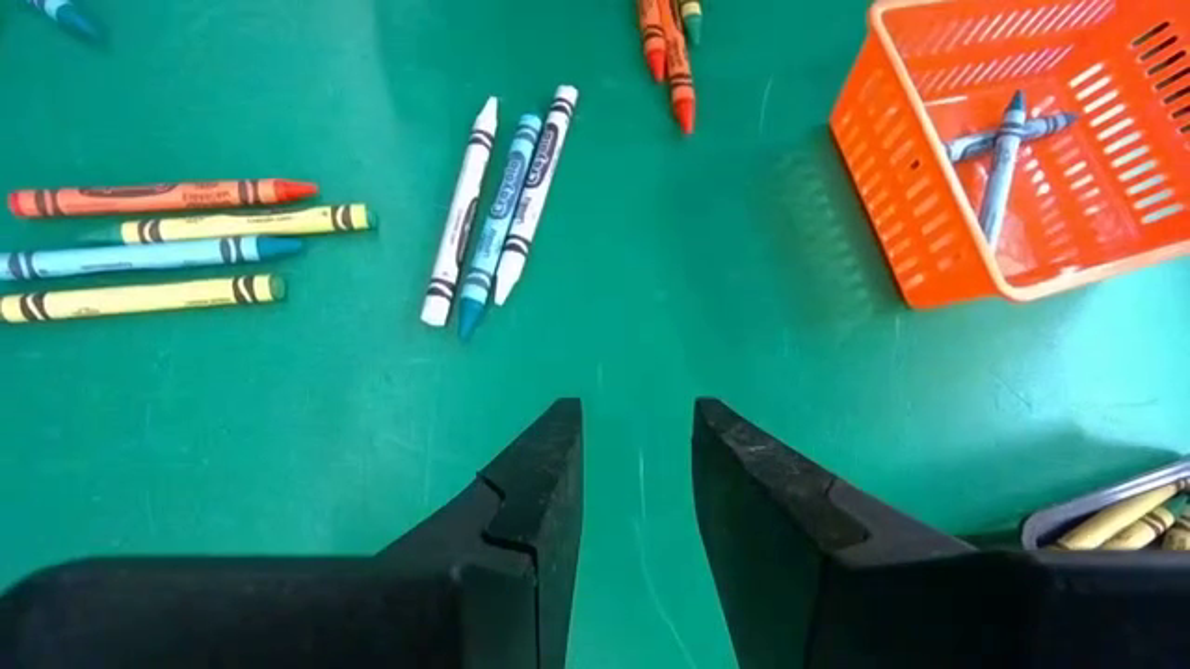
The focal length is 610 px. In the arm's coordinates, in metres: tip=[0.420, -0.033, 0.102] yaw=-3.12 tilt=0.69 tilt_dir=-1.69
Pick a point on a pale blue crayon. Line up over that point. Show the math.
Pale blue crayon: at (1010, 136)
Spot straight below the gripper: (590, 481)
Error right in the image ≈ 0.175 m
Error up in the image ≈ 0.141 m
Image right, in the arm's axes = (cos(yaw), sin(yaw)) = (cos(-3.12), sin(-3.12)) = (-1.000, -0.022)
Image up, in the arm's axes = (-sin(yaw), cos(yaw)) = (0.022, -1.000)
Move = error right · image right + error up · image up = 0.175 · (-1.000, -0.022) + 0.141 · (0.022, -1.000) = (-0.172, -0.145) m
New position = tip + move = (0.420, -0.033) + (-0.172, -0.145) = (0.248, -0.178) m
Distance to move = √((-0.172)² + (-0.145)²) = 0.225 m
Already lined up (within 0.02 m)? 0.225 ≥ 0.02, so no
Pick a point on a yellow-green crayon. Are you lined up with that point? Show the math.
Yellow-green crayon: at (1122, 513)
Spot straight below the gripper: (590, 481)
Error right in the image ≈ 0.197 m
Error up in the image ≈ -0.010 m
Image right, in the arm's axes = (cos(yaw), sin(yaw)) = (cos(-3.12), sin(-3.12)) = (-1.000, -0.022)
Image up, in the arm's axes = (-sin(yaw), cos(yaw)) = (0.022, -1.000)
Move = error right · image right + error up · image up = 0.197 · (-1.000, -0.022) + (-0.010) · (0.022, -1.000) = (-0.197, 0.006) m
New position = tip + move = (0.420, -0.033) + (-0.197, 0.006) = (0.223, -0.027) m
Distance to move = √((-0.197)² + 0.006²) = 0.197 m
Lined up (within 0.02 m)? 0.197 ≥ 0.02, so no
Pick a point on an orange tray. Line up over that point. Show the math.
Orange tray: at (1092, 56)
Spot straight below the gripper: (590, 481)
Error right in the image ≈ 0.223 m
Error up in the image ≈ 0.185 m
Image right, in the arm's axes = (cos(yaw), sin(yaw)) = (cos(-3.12), sin(-3.12)) = (-1.000, -0.022)
Image up, in the arm's axes = (-sin(yaw), cos(yaw)) = (0.022, -1.000)
Move = error right · image right + error up · image up = 0.223 · (-1.000, -0.022) + 0.185 · (0.022, -1.000) = (-0.219, -0.190) m
New position = tip + move = (0.420, -0.033) + (-0.219, -0.190) = (0.201, -0.223) m
Distance to move = √((-0.219)² + (-0.190)²) = 0.290 m
Already lined up (within 0.02 m)? 0.290 ≥ 0.02, so no
